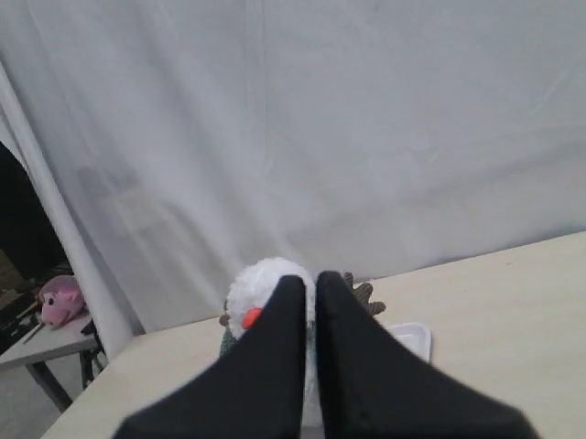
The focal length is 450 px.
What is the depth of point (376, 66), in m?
0.624
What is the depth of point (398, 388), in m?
0.063
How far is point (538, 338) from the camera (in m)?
0.495
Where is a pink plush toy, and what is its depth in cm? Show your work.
Location: (61, 297)
Opposite edges: (49, 281), (69, 320)
Apparent size = √((69 − 49)² + (320 − 281)²) = 44 px
Physical size ≈ 13.2 cm
Depth = focal length × physical size / apparent size = 450 × 13.2 / 44 = 135.0 cm
